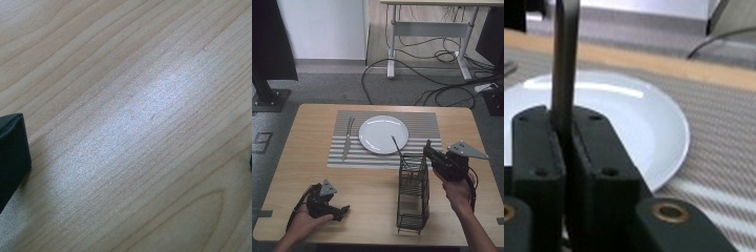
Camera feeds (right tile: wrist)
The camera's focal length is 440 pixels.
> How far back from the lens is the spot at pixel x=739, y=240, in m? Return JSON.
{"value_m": 0.33}
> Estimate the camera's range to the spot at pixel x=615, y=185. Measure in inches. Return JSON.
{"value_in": 3}
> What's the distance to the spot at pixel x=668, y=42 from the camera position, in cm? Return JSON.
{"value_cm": 188}
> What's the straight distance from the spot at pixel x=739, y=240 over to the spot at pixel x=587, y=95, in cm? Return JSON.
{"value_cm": 21}
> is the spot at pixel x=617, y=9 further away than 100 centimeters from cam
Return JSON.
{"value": true}
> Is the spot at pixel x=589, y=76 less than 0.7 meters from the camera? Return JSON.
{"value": true}
